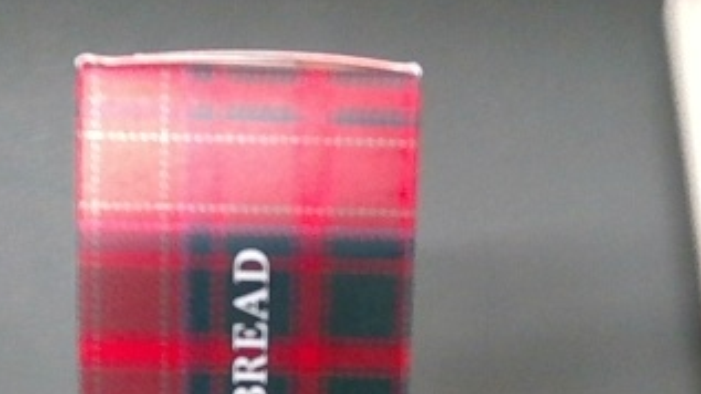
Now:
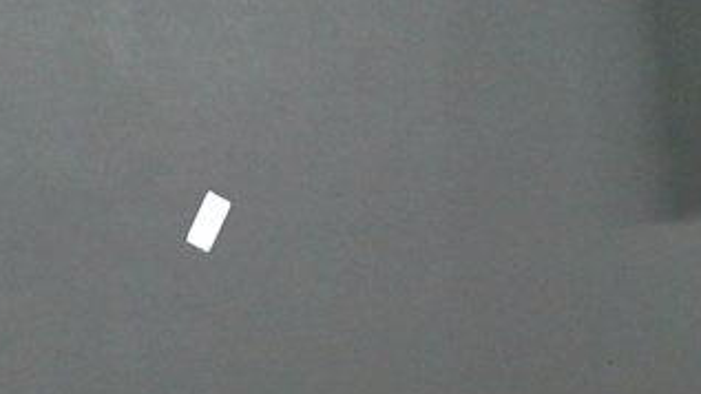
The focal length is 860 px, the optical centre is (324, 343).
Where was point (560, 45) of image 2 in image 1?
[501, 285]
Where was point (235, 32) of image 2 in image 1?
hidden
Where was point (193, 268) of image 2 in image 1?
out of view
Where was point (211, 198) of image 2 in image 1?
out of view
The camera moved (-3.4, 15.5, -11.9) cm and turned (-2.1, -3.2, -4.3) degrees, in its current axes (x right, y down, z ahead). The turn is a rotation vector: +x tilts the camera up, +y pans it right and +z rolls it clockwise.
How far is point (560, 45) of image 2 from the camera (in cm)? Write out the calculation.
Same point in image 1: (501, 285)
Lens distortion: small
Corrected for the turn = (501, 285) rotated by (2.1, 3.2, 4.3) degrees = (557, 268)
Parallax in y = 268 - 45 = 223 px
Pixels from centre = 268 - 343 = -75 px
Depth = (focal length * move down - pixels from centre * move ahead) / parallax = (860 * 15.5 - (-75) * (-11.9)) / 223 = (13330 - 892.5) / 223 = 12437.5 / 223 = 55.8 cm
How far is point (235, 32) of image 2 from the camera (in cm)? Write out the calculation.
Same point in image 1: hidden, so can't triangulate
Estimated depth ~ 55.6 cm
